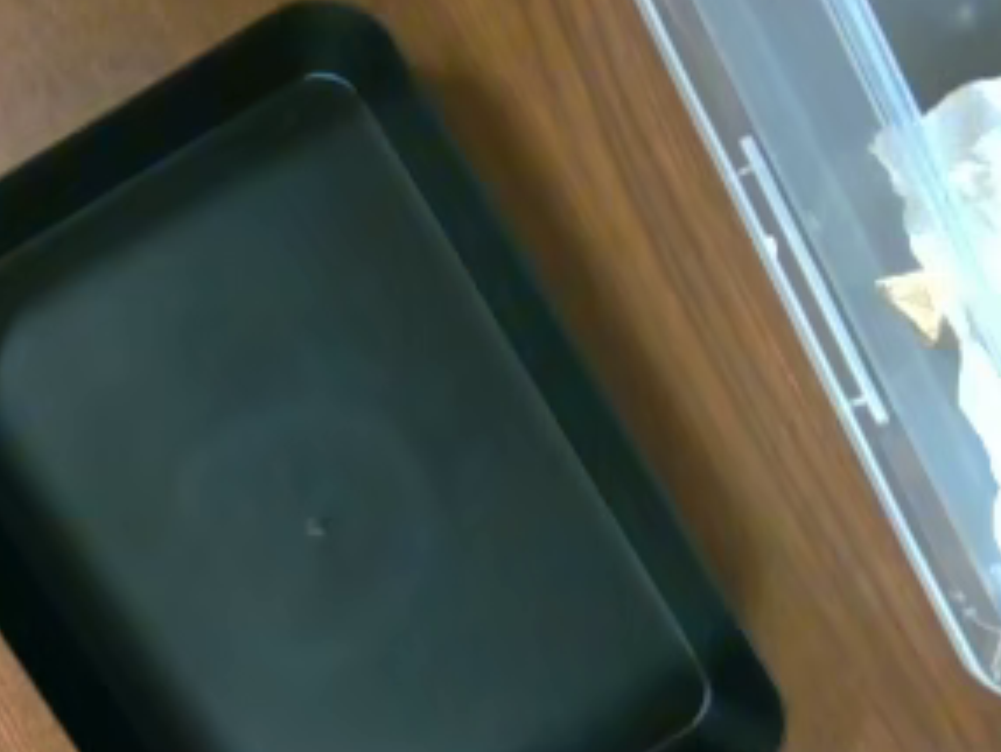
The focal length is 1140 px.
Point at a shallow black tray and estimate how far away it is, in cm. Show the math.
Pixel: (215, 376)
Opposite edges: (42, 689), (575, 360)
Apparent span = sqrt((575 - 42)**2 + (689 - 360)**2) = 626 px
Actual span ~ 19.6 cm
Depth = focal length * actual span / apparent span = 1140 * 19.6 / 626 = 35.7 cm
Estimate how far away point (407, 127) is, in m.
0.354
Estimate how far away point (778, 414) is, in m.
0.380
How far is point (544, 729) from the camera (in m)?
0.379
